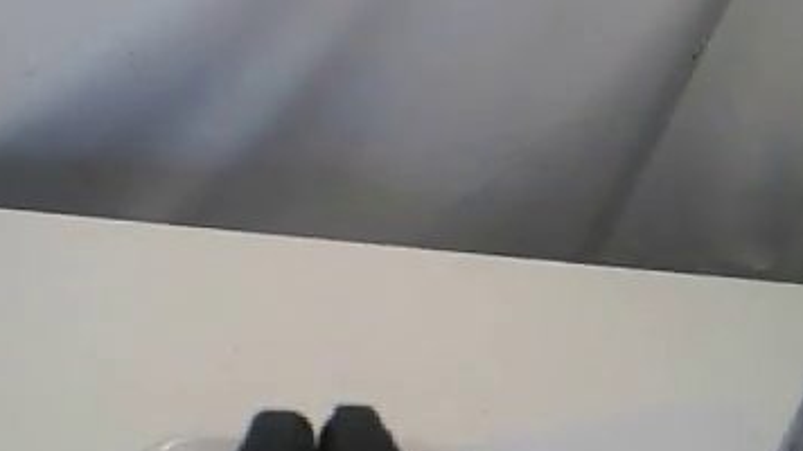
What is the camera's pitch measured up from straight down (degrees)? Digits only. 62
